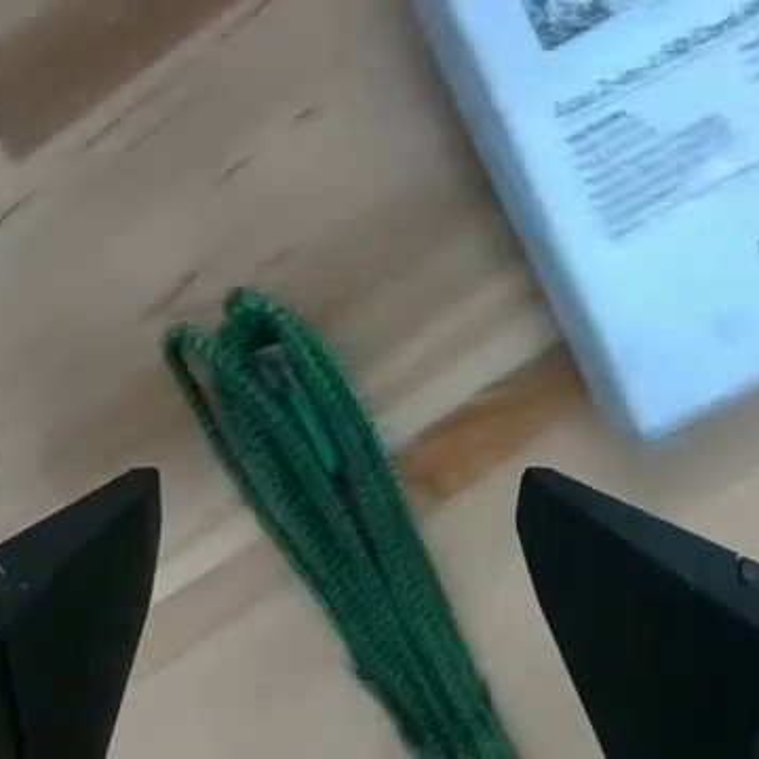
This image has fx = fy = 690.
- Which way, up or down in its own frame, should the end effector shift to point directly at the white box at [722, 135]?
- up
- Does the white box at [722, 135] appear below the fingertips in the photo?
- no
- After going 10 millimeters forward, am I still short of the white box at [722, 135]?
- yes
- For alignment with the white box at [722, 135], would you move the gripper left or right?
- right
